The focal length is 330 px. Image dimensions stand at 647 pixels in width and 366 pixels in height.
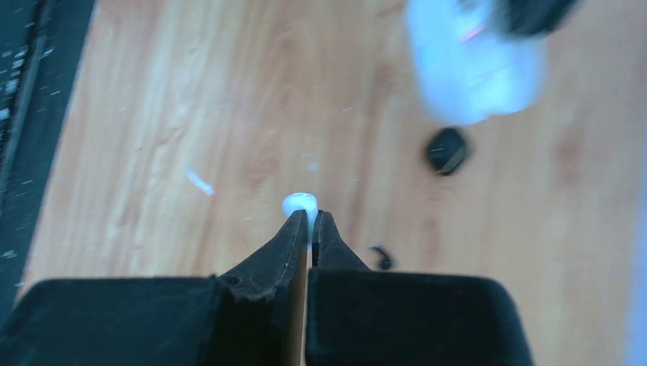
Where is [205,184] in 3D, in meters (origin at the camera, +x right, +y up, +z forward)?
(-0.103, -0.003, 0.295)

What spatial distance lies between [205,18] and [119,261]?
0.746 feet

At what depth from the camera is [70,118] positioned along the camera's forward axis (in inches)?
10.44

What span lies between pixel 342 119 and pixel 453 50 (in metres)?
0.21

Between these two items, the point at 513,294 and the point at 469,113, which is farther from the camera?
the point at 513,294

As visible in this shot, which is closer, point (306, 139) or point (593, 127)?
point (306, 139)

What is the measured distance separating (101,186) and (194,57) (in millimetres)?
137

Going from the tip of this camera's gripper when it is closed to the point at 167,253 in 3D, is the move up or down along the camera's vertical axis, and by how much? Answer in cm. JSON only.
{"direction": "down", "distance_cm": 4.5}

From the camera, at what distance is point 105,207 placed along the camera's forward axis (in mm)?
271

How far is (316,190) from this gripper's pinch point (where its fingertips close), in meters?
0.18

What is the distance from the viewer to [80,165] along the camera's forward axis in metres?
0.27

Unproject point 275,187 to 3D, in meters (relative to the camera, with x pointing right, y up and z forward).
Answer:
(-0.043, -0.007, 0.314)

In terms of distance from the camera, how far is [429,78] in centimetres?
14.3

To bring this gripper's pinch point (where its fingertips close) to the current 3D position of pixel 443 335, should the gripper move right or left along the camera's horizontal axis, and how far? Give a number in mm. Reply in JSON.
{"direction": "right", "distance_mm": 17}

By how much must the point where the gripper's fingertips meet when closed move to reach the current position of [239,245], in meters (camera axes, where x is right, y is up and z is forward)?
(-0.068, -0.041, 0.154)

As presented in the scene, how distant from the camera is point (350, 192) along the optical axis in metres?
0.34

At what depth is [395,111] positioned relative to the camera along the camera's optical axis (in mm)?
355

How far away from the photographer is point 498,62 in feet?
0.46

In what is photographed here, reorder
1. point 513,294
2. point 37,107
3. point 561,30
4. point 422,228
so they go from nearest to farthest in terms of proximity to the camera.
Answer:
point 37,107, point 422,228, point 513,294, point 561,30

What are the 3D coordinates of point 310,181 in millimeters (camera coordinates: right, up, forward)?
(-10, 0, 325)

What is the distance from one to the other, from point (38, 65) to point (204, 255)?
204 mm

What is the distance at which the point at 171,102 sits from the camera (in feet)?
0.95

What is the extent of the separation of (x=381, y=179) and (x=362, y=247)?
7.4 centimetres

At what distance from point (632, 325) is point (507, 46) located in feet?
1.77

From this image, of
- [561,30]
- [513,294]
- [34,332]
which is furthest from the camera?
[561,30]

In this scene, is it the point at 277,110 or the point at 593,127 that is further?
the point at 593,127

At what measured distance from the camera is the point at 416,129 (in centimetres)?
36.3
